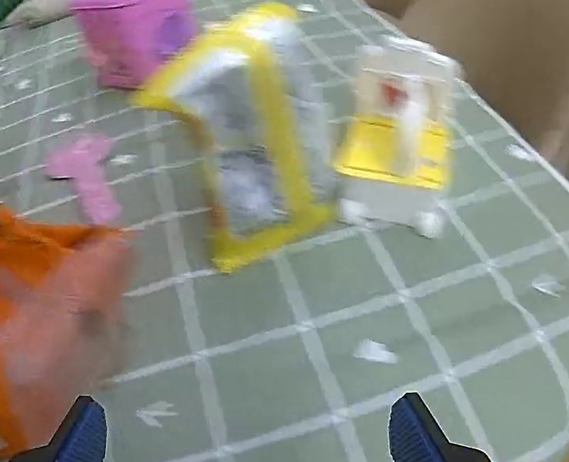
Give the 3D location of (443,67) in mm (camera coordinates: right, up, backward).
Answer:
(85, 88, -244)

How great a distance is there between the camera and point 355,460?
0.177m

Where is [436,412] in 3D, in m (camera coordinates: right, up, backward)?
(0.064, -0.073, -0.187)

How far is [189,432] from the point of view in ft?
0.625

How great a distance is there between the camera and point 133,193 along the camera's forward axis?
0.300 meters

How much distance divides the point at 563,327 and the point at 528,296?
2.4cm

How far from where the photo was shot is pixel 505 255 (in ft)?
0.790

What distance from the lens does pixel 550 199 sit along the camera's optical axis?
267mm

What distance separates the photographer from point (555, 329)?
20.7cm

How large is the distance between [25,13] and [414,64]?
51.6cm

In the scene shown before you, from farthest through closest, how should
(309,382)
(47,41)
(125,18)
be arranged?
(47,41), (125,18), (309,382)

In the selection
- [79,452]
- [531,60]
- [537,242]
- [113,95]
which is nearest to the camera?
[79,452]

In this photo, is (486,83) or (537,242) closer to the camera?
(537,242)

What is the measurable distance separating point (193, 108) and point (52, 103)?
288 mm

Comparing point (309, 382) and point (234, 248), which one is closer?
point (309, 382)

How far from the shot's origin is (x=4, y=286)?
0.213 metres

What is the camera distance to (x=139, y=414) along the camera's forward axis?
198 millimetres

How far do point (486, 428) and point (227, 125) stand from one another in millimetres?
164

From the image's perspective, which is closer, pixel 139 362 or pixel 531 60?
pixel 139 362

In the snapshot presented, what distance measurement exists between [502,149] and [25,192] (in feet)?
1.075

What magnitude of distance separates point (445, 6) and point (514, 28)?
0.548 feet

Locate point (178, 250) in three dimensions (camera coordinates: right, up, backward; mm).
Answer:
(-57, -10, -263)

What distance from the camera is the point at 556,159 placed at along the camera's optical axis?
70.3 centimetres
